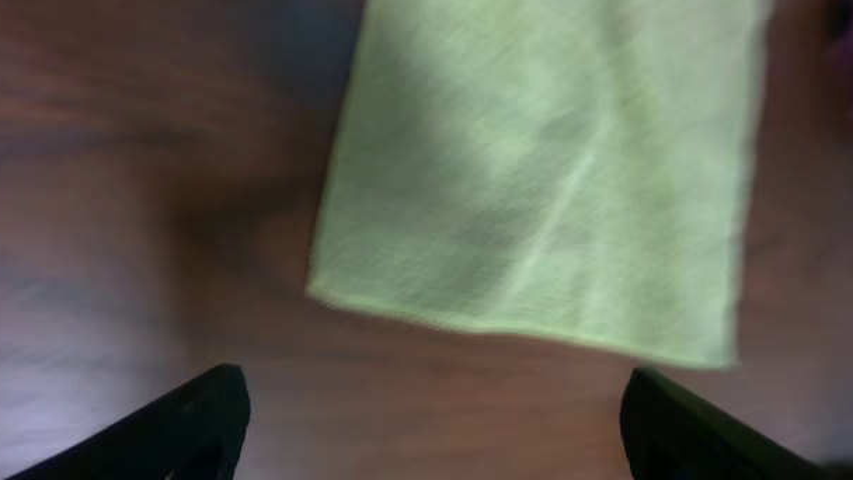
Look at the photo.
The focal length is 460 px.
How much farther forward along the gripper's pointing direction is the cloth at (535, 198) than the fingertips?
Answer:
5.9 inches
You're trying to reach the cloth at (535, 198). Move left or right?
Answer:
right
